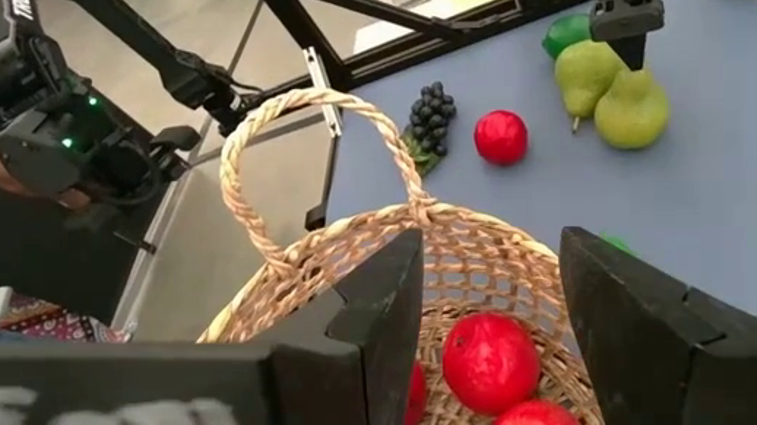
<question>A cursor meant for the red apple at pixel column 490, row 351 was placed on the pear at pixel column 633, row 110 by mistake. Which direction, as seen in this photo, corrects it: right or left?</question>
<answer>Left</answer>
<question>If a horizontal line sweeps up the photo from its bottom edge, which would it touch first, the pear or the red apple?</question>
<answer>The red apple</answer>
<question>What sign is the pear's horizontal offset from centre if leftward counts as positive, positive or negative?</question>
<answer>Negative</answer>
